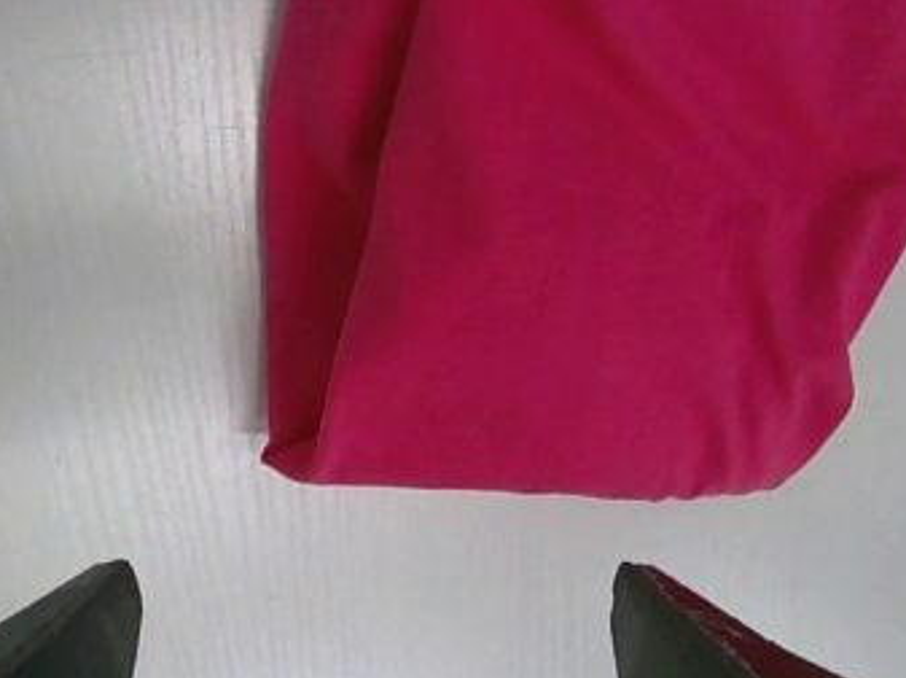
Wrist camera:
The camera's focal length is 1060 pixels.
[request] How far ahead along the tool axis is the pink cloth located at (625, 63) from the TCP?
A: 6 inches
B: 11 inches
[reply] A
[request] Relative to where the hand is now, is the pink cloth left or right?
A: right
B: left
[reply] A
